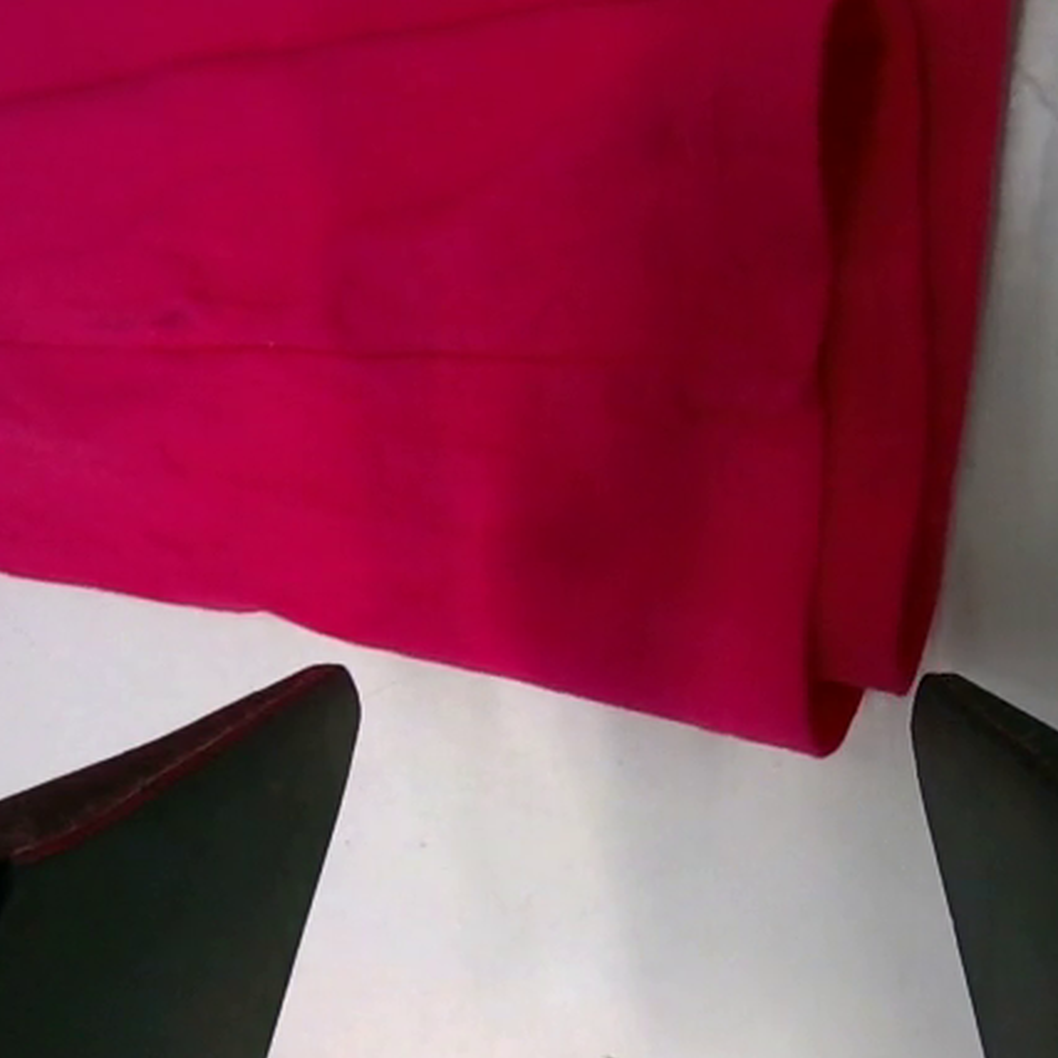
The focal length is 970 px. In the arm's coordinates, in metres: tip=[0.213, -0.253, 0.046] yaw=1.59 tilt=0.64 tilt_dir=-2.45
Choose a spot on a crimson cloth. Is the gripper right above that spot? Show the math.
Crimson cloth: pixel (499, 320)
Spot straight below the gripper: (692, 630)
Offset right in the image: about -0.037 m
Offset up in the image: about 0.050 m
Image right, in the arm's axes = (cos(yaw), sin(yaw)) = (cos(1.59), sin(1.59)) = (-0.019, 1.000)
Image up, in the arm's axes = (-sin(yaw), cos(yaw)) = (-1.000, -0.019)
Move = offset right * image right + offset up * image up = -0.037 * (-0.019, 1.000) + 0.050 * (-1.000, -0.019) = (-0.049, -0.038) m
Goal = tip + move = (0.213, -0.253) + (-0.049, -0.038) = (0.164, -0.291) m
Distance to move = sqrt((-0.049)^2 + (-0.038)^2) = 0.062 m
Lined up (within 0.02 m)? 0.062 >= 0.02, so no
